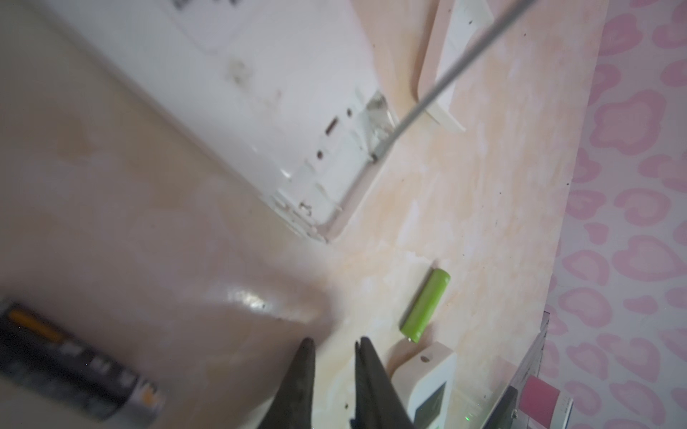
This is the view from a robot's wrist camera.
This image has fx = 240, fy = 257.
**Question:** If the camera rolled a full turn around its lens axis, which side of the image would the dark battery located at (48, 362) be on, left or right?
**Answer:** left

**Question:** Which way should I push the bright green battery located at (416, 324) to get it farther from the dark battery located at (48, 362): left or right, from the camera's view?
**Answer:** right

